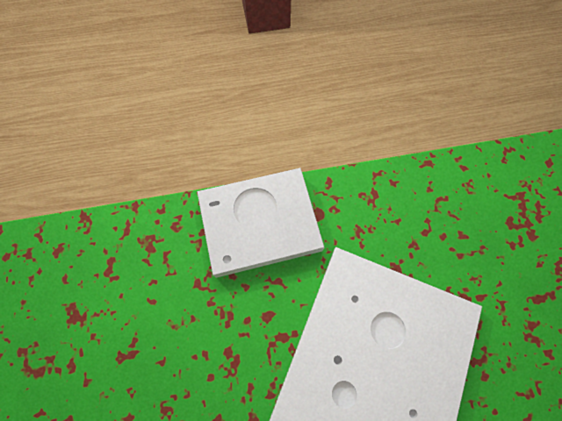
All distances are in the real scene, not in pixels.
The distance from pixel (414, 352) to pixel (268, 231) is 156 millimeters.
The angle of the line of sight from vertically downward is 19°.
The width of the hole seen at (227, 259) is 8 millimeters.
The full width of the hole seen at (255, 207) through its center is 40 millimeters.
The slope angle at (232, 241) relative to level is 0°.
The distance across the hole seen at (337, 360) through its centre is 7 millimeters.
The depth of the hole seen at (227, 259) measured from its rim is 3 millimeters.
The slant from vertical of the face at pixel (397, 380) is 90°.
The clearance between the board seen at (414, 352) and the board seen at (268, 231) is 10 millimeters.
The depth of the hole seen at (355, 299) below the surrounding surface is 5 millimeters.
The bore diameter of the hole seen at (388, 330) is 29 millimeters.
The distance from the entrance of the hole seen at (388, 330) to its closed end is 4 millimeters.
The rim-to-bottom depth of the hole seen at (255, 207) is 3 millimeters.
